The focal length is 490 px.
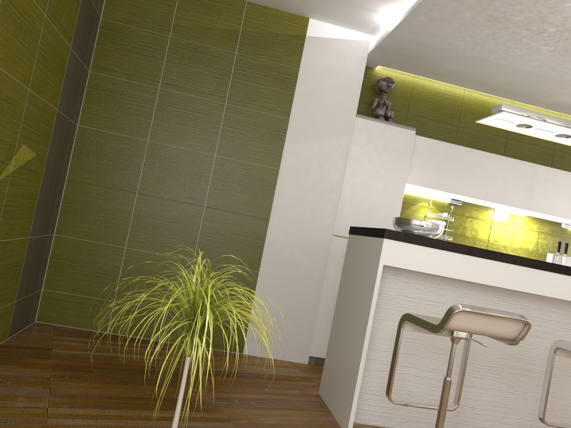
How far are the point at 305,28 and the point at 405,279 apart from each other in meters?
2.25

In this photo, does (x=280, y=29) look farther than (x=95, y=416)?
Yes

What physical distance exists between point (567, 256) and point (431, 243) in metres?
2.96

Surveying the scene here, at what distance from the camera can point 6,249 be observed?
9.27 ft

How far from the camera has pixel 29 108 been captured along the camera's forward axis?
2.74m

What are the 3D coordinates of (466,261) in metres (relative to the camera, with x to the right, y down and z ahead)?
(1.01, 0.26, 2.77)

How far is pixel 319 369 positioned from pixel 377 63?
270 centimetres

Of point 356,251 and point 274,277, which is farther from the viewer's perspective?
point 274,277

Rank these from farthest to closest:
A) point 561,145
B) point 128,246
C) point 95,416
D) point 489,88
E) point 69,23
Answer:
point 561,145 → point 489,88 → point 128,246 → point 69,23 → point 95,416

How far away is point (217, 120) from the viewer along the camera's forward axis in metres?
3.88

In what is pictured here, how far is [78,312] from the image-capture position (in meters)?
3.71

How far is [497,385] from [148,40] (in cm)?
343

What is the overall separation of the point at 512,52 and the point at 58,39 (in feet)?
10.4

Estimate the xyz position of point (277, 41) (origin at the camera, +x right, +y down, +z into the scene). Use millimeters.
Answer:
(-60, -1385, 3968)

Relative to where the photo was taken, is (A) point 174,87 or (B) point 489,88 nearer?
(A) point 174,87

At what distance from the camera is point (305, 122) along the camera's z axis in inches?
158

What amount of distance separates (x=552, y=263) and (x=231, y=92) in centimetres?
256

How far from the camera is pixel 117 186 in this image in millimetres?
3758

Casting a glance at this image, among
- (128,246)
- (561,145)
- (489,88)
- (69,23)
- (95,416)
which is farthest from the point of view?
(561,145)

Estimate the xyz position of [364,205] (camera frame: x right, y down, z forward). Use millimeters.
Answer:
(652, -71, 4085)

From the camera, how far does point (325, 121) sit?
13.2ft

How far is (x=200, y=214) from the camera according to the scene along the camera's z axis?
3857 mm

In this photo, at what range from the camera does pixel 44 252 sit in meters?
3.54
